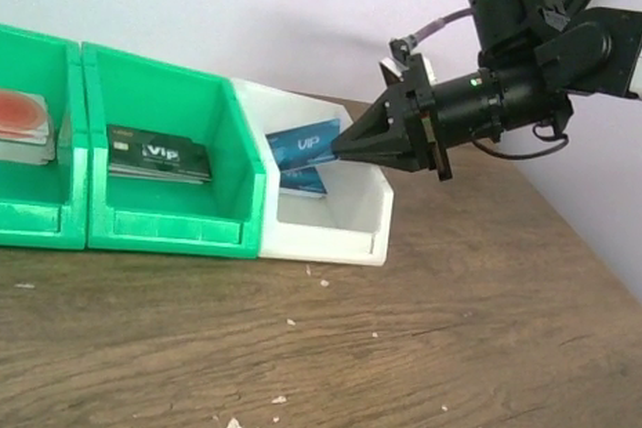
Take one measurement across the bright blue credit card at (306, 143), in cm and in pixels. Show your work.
Physical size: about 4.0 cm
Edges: (302, 125), (311, 164)
Size in the image = sqrt((311 - 302)^2 + (164 - 125)^2) = 40 px
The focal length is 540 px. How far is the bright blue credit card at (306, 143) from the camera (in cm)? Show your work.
Depth = focal length * physical size / size in the image = 540 * 4.0 / 40 = 54.0 cm
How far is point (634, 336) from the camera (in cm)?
68.0
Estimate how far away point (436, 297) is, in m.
0.546
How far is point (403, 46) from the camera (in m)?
0.507
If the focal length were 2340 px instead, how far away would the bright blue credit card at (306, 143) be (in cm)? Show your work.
Depth = focal length * physical size / size in the image = 2340 * 4.0 / 40 = 234.0 cm
